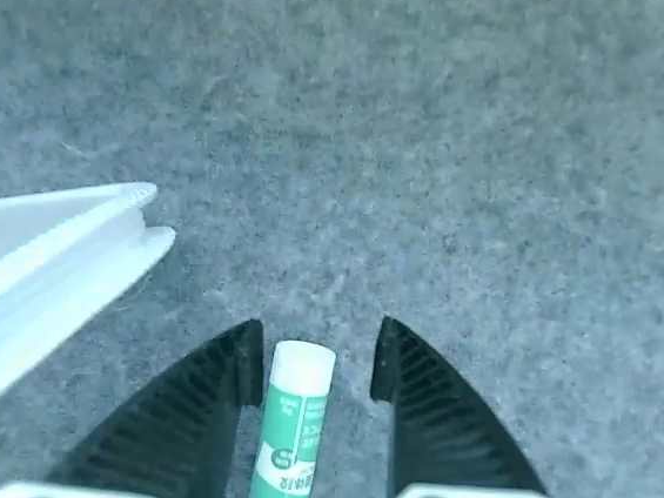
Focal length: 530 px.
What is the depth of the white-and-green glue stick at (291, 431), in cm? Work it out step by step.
True size ~ 1.9 cm
Edge pixels: (260, 426), (319, 437)
Size in pixels = sqrt((319 - 260)**2 + (437 - 426)**2) = 60 px
Distance from the camera = focal length * true size / size in pixels = 530 * 1.9 / 60 = 16.8 cm
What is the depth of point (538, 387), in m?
0.172
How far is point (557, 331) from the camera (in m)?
0.171
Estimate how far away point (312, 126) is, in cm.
18.1
